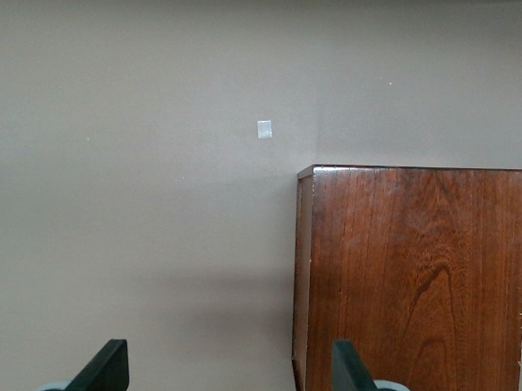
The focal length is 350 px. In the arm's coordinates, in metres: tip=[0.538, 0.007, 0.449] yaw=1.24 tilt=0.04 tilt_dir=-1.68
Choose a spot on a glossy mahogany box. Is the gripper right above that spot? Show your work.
Glossy mahogany box: pixel (416, 295)
Going straight down, the gripper lands at: (257, 228)
Offset right in the picture ≈ 0.193 m
Offset up in the picture ≈ -0.056 m
Picture right, in the arm's axes = (cos(yaw), sin(yaw)) = (cos(1.24), sin(1.24)) = (0.325, 0.946)
Picture up, in the arm's axes = (-sin(yaw), cos(yaw)) = (-0.946, 0.325)
Move = offset right × picture right + offset up × picture up = 0.193 × (0.325, 0.946) + (-0.056) × (-0.946, 0.325) = (0.116, 0.164) m
New position = tip + move = (0.538, 0.007) + (0.116, 0.164) = (0.654, 0.171) m
Distance to move = √(0.116² + 0.164²) = 0.201 m
Lined up (within 0.02 m)? 0.201 ≥ 0.02, so no
